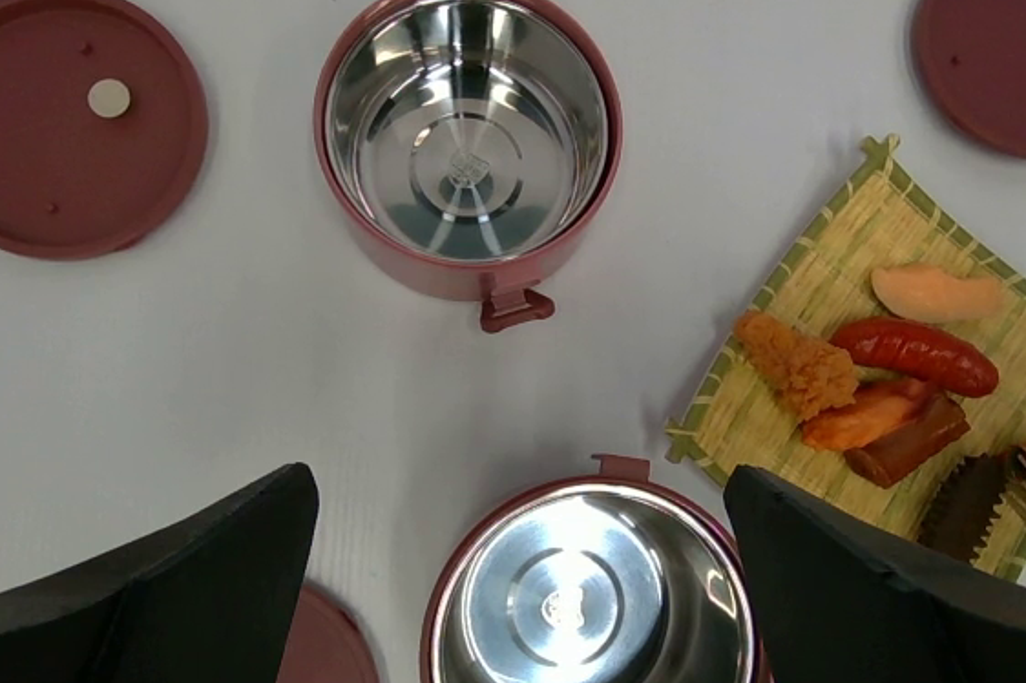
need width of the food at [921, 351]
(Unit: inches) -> ~1.1 inches
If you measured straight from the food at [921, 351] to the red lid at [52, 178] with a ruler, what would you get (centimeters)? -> ~46.7 centimeters
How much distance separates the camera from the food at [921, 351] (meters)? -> ~0.378 meters
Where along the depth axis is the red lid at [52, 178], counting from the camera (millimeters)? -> ~367 millimeters
